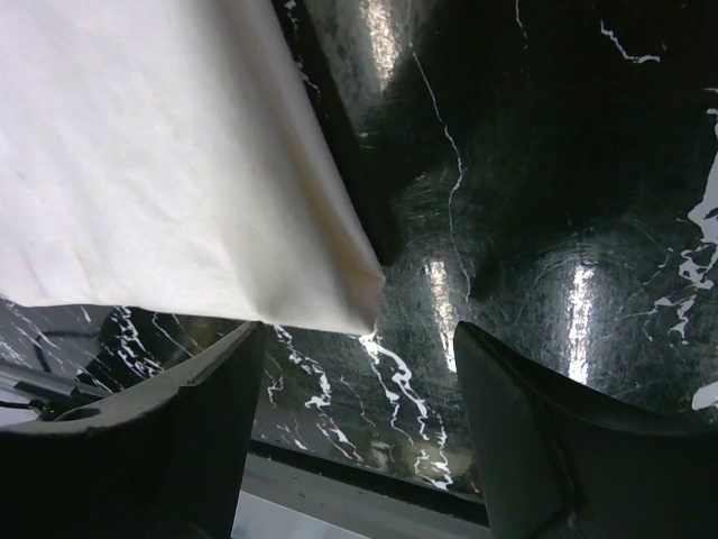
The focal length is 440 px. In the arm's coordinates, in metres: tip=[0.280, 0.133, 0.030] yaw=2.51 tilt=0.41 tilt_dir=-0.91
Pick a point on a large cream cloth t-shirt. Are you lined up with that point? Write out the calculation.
Large cream cloth t-shirt: pixel (171, 184)
Where the gripper would land: (358, 331)
Gap right in the picture: about -0.059 m
Gap up in the picture: about 0.046 m
Picture right, in the arm's axes = (cos(yaw), sin(yaw)) = (cos(2.51), sin(2.51)) = (-0.807, 0.590)
Picture up, in the arm's axes = (-sin(yaw), cos(yaw)) = (-0.590, -0.807)
Move = gap right * picture right + gap up * picture up = -0.059 * (-0.807, 0.590) + 0.046 * (-0.590, -0.807) = (0.020, -0.072) m
Target = tip + move = (0.280, 0.133) + (0.020, -0.072) = (0.300, 0.061) m
Length of the move = sqrt(0.020^2 + (-0.072)^2) = 0.075 m
Lined up (within 0.02 m)? 0.075 >= 0.02, so no
